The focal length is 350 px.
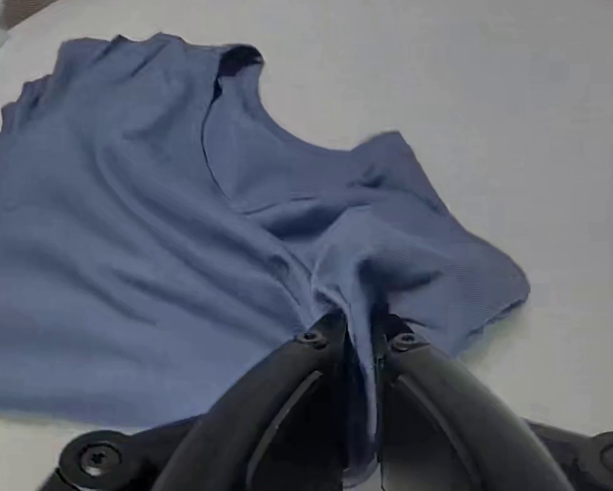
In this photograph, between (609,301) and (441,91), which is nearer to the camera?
(609,301)

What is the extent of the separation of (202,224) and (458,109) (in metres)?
0.164

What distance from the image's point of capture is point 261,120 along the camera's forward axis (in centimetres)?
21.9

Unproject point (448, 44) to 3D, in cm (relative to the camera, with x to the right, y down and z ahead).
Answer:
(10.9, -15.6, 23.0)

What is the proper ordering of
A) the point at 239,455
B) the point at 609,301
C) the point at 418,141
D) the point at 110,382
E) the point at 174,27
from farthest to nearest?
the point at 174,27 → the point at 418,141 → the point at 110,382 → the point at 609,301 → the point at 239,455

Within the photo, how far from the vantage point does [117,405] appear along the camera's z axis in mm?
140

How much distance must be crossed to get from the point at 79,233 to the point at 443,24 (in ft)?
1.048

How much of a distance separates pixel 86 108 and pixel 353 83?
0.768ft

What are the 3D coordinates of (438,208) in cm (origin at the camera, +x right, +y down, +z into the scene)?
(6.3, -1.7, 16.2)

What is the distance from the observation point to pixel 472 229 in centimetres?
15.4

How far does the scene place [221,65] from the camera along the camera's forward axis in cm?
26.6

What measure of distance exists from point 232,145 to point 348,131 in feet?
0.230

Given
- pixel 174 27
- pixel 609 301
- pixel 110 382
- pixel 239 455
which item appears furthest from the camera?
pixel 174 27

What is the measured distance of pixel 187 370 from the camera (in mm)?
143

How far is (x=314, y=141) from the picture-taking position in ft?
0.669

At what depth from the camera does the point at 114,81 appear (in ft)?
0.974

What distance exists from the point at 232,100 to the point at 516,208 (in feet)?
0.635

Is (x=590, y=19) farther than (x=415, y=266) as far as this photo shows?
Yes

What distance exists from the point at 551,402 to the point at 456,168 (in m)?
0.124

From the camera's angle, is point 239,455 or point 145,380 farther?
point 145,380

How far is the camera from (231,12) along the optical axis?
0.346 m

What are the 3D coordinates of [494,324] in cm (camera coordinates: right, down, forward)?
(7.1, 3.4, 12.6)

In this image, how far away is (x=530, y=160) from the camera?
16.3 cm
